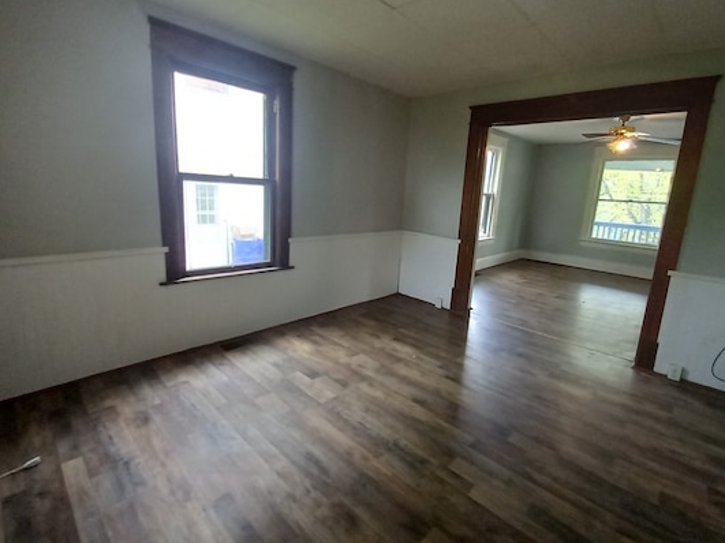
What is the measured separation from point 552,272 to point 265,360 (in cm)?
567

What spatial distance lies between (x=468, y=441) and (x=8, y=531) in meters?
2.06

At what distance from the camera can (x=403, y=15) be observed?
2.20 metres

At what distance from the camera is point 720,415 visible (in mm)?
2261

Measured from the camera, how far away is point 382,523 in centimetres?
151

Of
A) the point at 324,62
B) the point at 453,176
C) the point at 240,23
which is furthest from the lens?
the point at 453,176

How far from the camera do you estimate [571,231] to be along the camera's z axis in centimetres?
682

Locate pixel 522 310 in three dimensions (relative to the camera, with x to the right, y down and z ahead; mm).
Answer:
(2022, 474, 4213)

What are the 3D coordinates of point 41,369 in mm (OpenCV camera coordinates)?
(-2030, 612, 2362)

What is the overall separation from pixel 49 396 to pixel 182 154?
1.81 meters

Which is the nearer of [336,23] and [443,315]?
[336,23]

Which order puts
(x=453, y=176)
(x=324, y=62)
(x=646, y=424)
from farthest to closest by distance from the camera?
(x=453, y=176) → (x=324, y=62) → (x=646, y=424)

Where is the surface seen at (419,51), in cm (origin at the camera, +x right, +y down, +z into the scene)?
(49, -183, 275)

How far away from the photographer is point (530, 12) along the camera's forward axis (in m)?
2.02

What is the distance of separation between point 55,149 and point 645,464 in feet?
12.6

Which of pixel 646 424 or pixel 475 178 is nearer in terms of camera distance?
pixel 646 424

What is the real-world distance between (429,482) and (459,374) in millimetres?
1111

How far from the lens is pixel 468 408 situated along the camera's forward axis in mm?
2287

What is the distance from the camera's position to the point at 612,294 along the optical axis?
16.4 feet

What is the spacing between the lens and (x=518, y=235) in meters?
7.27

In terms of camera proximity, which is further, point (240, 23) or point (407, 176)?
point (407, 176)

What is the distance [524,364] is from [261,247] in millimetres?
2600

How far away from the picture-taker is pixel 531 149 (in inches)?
269
